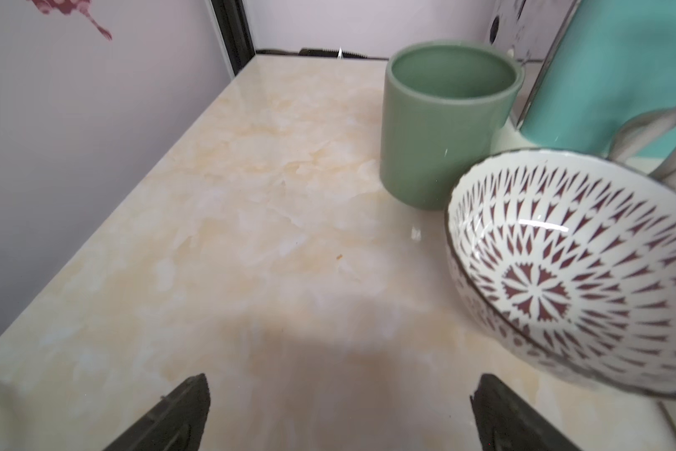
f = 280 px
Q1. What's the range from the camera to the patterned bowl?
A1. roughly 0.147 metres

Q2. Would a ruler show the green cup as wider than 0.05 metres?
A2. yes

